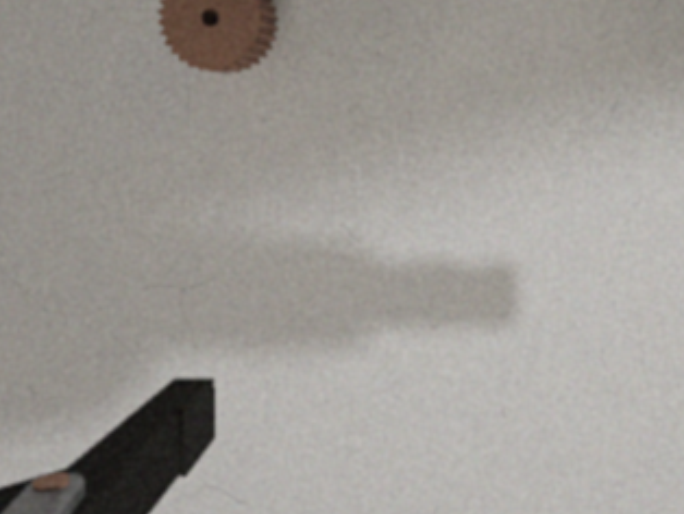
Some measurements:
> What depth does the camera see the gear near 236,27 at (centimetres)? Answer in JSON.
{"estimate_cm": 24.7}
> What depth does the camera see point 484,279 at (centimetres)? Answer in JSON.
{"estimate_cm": 26.5}
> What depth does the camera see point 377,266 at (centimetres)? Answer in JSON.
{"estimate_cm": 27.2}
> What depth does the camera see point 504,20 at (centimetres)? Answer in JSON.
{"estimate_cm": 24.6}
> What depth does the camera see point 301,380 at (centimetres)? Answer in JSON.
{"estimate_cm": 28.5}
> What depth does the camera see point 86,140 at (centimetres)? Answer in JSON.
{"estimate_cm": 28.3}
